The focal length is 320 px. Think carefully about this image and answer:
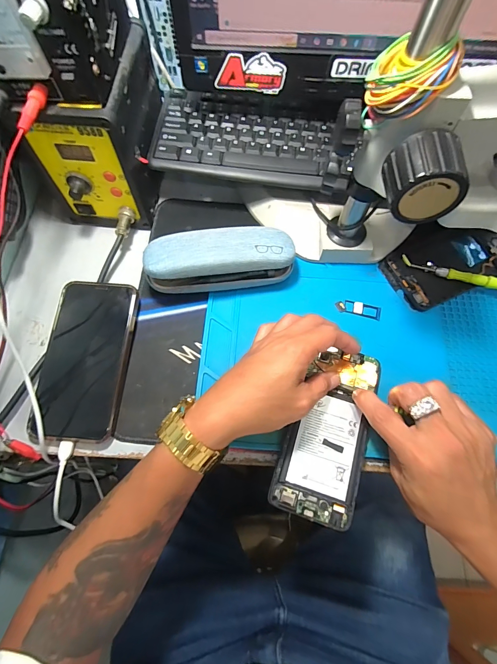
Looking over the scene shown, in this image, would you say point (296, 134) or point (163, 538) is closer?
point (163, 538)

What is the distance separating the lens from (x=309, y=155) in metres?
0.364

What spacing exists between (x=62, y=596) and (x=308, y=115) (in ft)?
1.699

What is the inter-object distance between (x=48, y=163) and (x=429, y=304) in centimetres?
42.5

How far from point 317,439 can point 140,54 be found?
42.0 centimetres

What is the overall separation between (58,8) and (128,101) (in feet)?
0.281

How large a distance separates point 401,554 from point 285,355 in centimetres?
32.9

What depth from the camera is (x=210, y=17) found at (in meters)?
0.295

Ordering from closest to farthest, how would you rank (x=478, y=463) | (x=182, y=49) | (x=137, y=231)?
(x=478, y=463) → (x=182, y=49) → (x=137, y=231)

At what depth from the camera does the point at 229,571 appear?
39.7cm

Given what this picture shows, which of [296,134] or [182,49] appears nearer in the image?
[182,49]

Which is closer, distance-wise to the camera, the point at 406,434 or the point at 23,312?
the point at 406,434

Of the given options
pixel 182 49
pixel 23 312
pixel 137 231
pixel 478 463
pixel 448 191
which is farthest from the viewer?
pixel 137 231

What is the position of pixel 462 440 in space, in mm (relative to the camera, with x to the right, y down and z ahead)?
(165, 83, 247)

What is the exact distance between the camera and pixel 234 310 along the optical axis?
1.164 feet

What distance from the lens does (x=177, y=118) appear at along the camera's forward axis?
0.378 metres

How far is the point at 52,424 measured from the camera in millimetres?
347

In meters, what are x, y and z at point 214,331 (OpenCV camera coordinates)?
(-0.036, -0.001, 0.345)

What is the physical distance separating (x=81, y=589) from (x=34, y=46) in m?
0.397

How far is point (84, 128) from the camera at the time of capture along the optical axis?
28.5cm

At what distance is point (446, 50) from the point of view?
0.638ft

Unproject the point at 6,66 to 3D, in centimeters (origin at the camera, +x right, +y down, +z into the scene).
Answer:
(-18.3, -20.1, 24.4)

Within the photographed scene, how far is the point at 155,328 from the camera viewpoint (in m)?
0.350
